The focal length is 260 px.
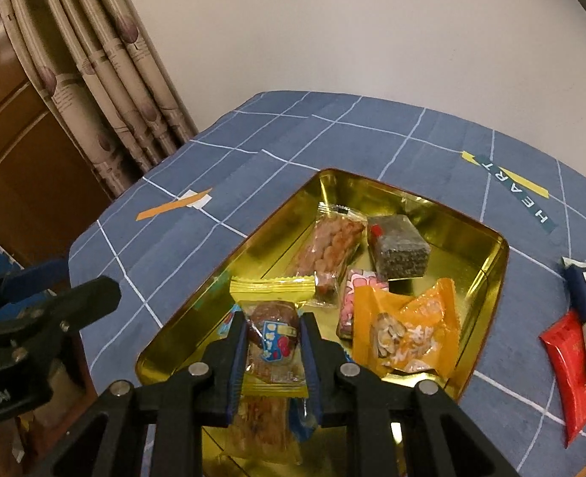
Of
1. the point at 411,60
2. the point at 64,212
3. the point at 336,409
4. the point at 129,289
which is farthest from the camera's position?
the point at 64,212

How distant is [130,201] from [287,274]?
361 millimetres

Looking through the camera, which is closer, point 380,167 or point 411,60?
point 380,167

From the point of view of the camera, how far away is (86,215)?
2.589 feet

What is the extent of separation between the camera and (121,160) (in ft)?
2.691

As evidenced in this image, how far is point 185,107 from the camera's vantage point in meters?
0.898

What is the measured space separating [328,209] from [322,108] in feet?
0.944

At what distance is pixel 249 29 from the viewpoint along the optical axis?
1.499 ft

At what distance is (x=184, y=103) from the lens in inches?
34.59

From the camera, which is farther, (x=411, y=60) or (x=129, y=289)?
(x=411, y=60)

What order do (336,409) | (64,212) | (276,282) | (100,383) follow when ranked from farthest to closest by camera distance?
(64,212) > (100,383) > (276,282) > (336,409)

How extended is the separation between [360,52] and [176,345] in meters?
0.509

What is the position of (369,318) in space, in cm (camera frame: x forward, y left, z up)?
(14.9, -4.7, -4.7)

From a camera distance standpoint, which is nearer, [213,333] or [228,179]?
[213,333]

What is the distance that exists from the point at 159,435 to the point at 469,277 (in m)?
0.227

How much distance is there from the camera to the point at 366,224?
0.219 metres

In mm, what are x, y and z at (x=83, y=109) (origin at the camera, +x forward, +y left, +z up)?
(613, 724, 470)

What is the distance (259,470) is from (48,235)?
1090 mm

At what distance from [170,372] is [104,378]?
0.340 feet

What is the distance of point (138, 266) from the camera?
0.915 feet

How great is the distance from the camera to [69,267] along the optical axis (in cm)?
33.6

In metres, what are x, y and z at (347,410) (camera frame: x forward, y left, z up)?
(0.063, -0.017, -0.050)

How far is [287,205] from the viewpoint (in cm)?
21.6
